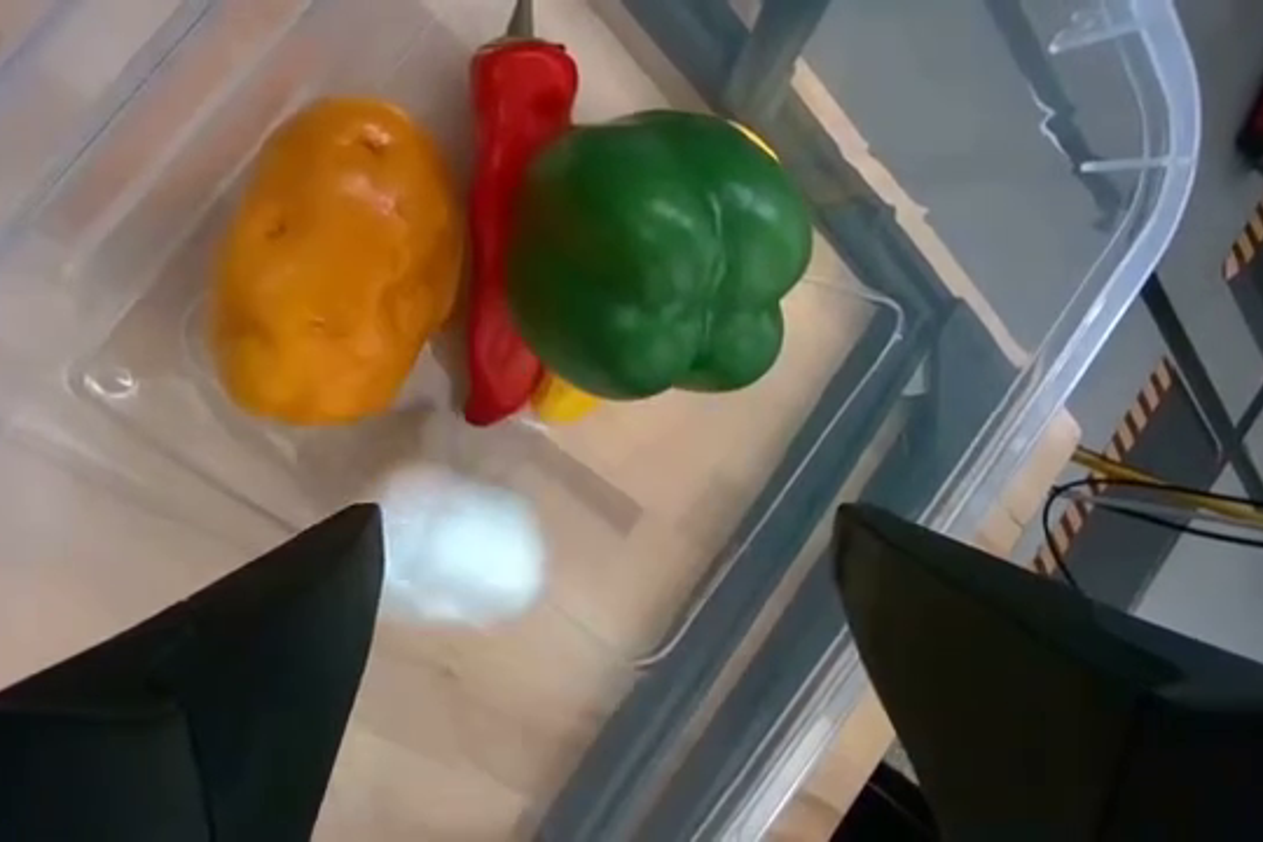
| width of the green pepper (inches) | 3.2 |
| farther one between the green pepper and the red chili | red chili |
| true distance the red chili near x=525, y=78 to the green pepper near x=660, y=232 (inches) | 3.3 |
